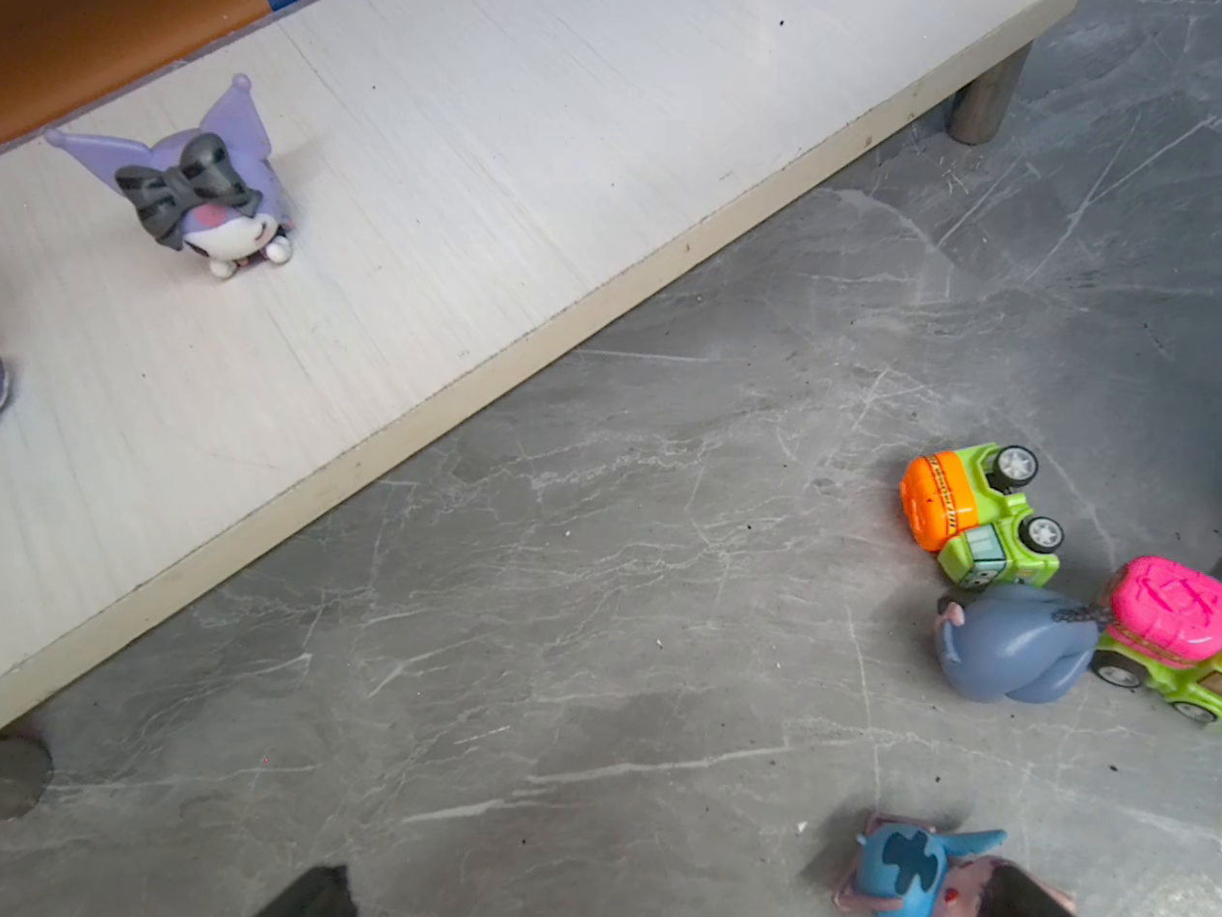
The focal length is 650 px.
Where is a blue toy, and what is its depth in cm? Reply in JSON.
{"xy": [1018, 638], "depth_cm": 18.4}
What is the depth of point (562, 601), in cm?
23.2
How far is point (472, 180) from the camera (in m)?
0.224
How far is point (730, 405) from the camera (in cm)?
26.0
